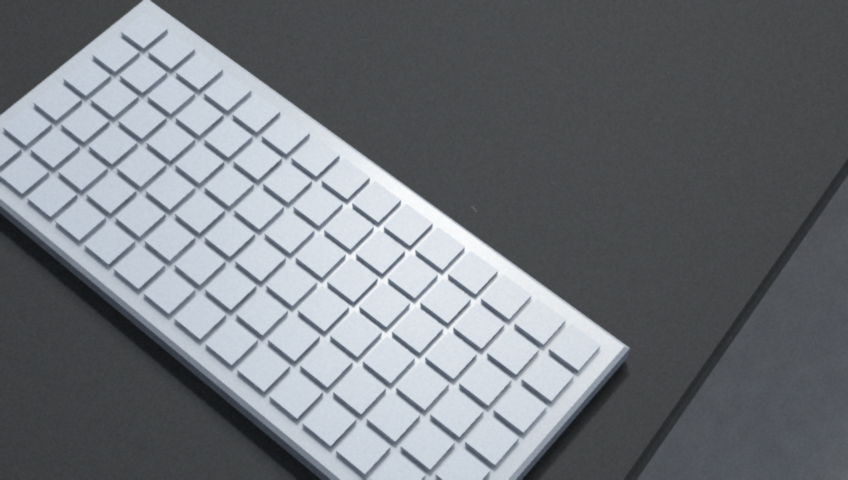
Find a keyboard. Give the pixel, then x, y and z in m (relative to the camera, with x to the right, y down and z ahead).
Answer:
(291, 266), at (-0.059, 0.012, 0.647)

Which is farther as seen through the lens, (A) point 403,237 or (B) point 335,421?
(A) point 403,237

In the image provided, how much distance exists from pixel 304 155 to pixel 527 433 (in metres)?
0.170

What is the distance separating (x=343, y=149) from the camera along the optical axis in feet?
2.242

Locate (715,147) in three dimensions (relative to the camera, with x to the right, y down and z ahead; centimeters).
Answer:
(14.1, -4.5, 70.5)

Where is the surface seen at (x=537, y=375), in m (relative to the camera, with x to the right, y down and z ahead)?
(0.049, 0.058, 0.621)

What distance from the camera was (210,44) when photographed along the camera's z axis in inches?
28.21

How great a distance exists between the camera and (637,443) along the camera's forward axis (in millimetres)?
624

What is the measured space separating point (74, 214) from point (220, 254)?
7.0cm

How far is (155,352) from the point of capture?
643mm

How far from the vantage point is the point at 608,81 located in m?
0.724

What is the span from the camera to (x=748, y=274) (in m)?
0.668

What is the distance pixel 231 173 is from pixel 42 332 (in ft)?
0.364

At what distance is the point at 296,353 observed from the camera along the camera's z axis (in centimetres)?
62.5

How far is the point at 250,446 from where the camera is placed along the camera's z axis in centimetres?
62.1

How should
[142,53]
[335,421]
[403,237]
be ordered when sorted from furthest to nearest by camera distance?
[142,53] → [403,237] → [335,421]

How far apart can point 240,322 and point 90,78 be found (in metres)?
0.153

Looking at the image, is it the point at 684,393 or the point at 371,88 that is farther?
the point at 371,88
